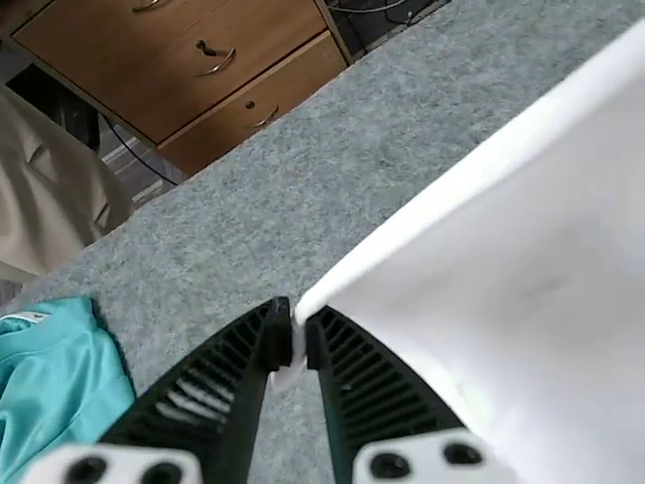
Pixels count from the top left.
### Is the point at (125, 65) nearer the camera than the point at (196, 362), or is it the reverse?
The point at (196, 362)

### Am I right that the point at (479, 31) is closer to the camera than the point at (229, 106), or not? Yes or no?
Yes

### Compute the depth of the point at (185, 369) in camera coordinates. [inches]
3.8 inches

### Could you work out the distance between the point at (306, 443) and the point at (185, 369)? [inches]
5.6 inches

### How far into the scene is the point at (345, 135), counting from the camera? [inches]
10.3 inches

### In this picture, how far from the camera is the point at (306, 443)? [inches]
8.6 inches

